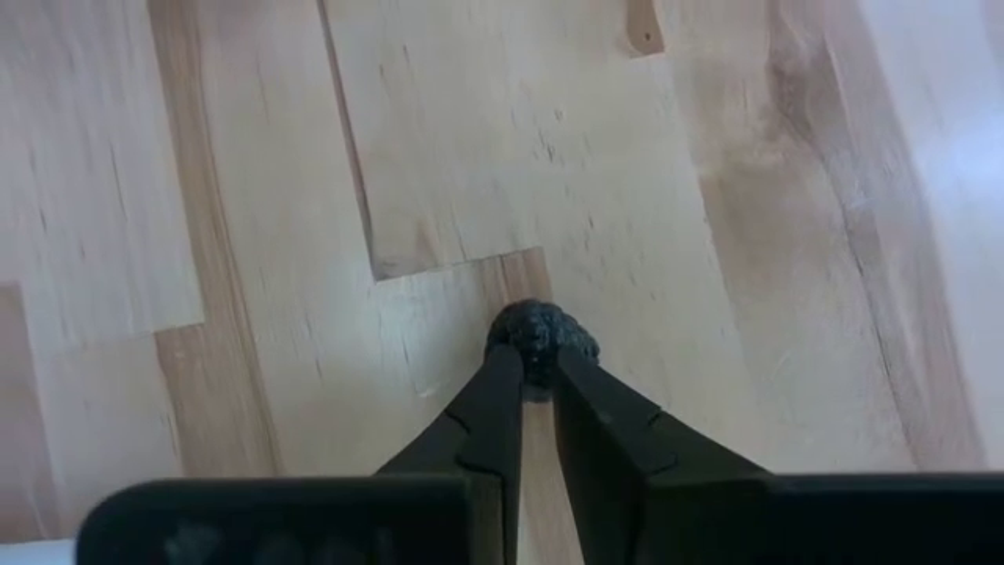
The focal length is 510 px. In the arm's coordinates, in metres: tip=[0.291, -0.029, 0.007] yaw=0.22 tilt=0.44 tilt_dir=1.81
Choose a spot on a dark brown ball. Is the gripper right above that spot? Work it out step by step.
Dark brown ball: at (540, 336)
Spot straight below the gripper: (543, 361)
Gap right in the image ≈ -0.001 m
Gap up in the image ≈ 0.007 m
Image right, in the arm's axes = (cos(yaw), sin(yaw)) = (cos(0.22), sin(0.22)) = (0.976, 0.218)
Image up, in the arm's axes = (-sin(yaw), cos(yaw)) = (-0.218, 0.976)
Move = gap right × image right + gap up × image up = -0.001 × (0.976, 0.218) + 0.007 × (-0.218, 0.976) = (-0.003, 0.007) m
Goal = tip + move = (0.291, -0.029) + (-0.003, 0.007) = (0.288, -0.022) m
Length of the move = √((-0.003)² + 0.007²) = 0.008 m
Lined up (within 0.02 m)? 0.008 < 0.02, so yes
